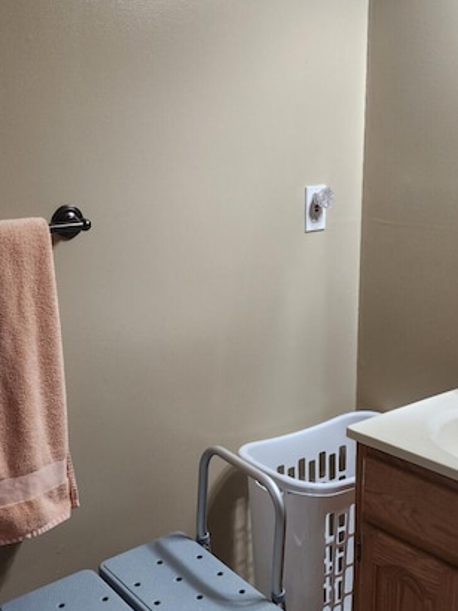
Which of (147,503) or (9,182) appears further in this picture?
(147,503)

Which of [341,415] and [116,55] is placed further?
[341,415]

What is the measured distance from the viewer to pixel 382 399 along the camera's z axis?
2194mm

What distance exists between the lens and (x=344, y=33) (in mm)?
2022

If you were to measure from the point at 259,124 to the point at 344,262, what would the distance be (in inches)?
17.1

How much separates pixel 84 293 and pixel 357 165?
80cm

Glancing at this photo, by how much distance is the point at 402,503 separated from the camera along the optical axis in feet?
5.19

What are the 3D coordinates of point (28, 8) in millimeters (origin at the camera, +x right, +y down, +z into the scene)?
(-354, -526, 1543)

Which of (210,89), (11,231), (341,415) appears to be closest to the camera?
(11,231)

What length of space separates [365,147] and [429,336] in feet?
1.61

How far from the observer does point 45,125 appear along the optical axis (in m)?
1.60

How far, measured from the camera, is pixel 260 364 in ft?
6.70

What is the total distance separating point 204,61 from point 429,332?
0.81 metres

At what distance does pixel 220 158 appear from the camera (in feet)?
6.11

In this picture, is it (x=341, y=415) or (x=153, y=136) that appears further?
(x=341, y=415)

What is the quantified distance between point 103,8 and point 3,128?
31 cm

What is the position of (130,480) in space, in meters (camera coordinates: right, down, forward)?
(-0.22, 0.39, 1.86)

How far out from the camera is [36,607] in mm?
1580

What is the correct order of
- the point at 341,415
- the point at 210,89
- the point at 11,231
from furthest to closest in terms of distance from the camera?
1. the point at 341,415
2. the point at 210,89
3. the point at 11,231

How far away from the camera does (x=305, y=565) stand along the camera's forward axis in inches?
73.5

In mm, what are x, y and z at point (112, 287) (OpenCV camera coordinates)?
(-238, -35, 1746)

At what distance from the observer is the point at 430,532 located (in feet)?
5.05

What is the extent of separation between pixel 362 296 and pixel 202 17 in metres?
0.80
